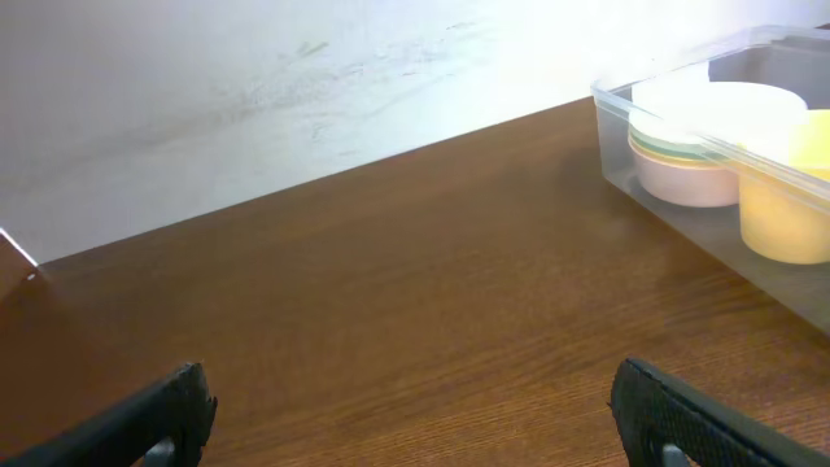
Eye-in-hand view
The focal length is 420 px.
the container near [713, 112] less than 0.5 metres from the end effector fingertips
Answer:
yes
